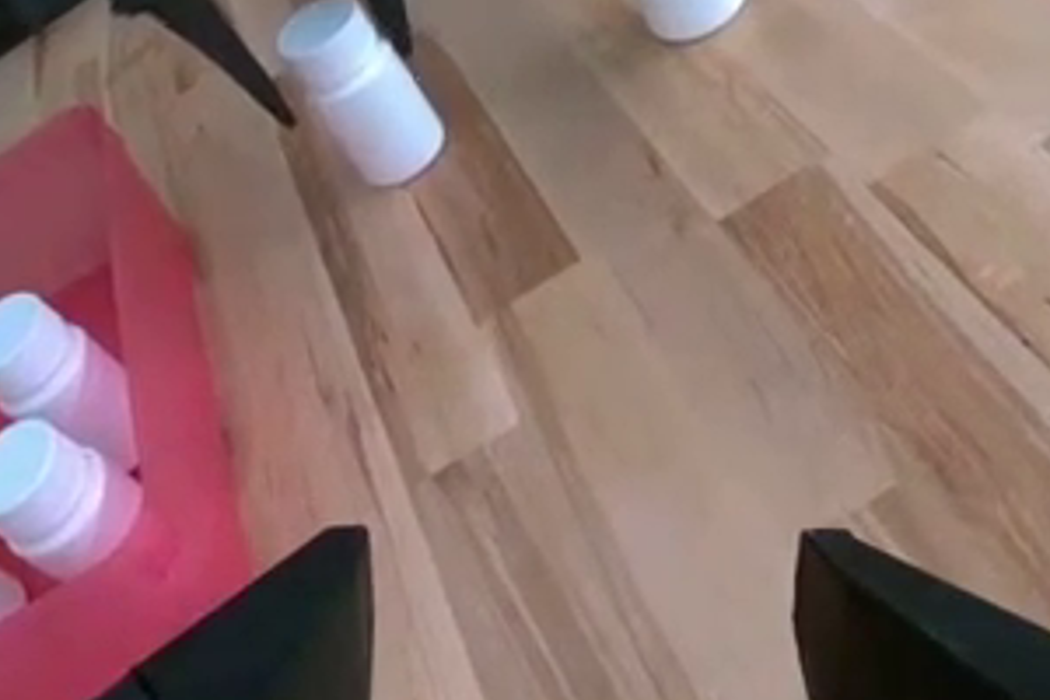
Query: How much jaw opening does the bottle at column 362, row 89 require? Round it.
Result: Roughly 4 centimeters
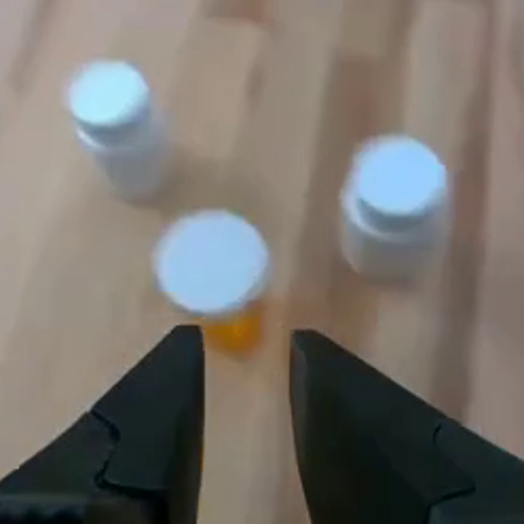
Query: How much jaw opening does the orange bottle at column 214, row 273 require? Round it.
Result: Roughly 4 centimeters
